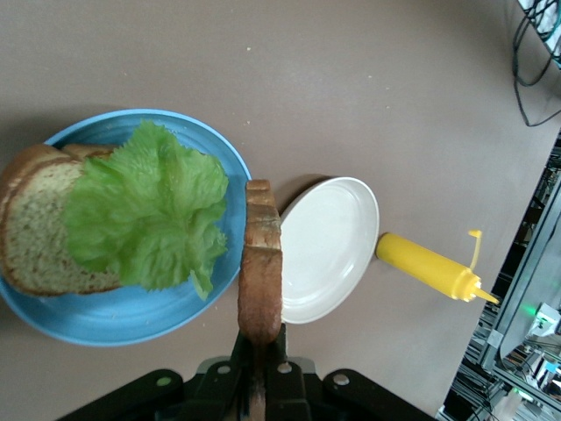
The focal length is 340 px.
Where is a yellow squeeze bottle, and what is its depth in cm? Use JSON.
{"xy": [429, 267], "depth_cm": 50.2}
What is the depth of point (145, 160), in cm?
23.3
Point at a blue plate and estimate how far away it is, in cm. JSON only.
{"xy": [115, 317], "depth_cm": 30.0}
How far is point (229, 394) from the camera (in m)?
0.10
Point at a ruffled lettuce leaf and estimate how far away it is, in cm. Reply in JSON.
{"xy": [145, 215], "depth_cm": 24.0}
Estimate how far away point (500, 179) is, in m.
0.87
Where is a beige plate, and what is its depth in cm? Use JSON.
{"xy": [329, 246], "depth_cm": 48.2}
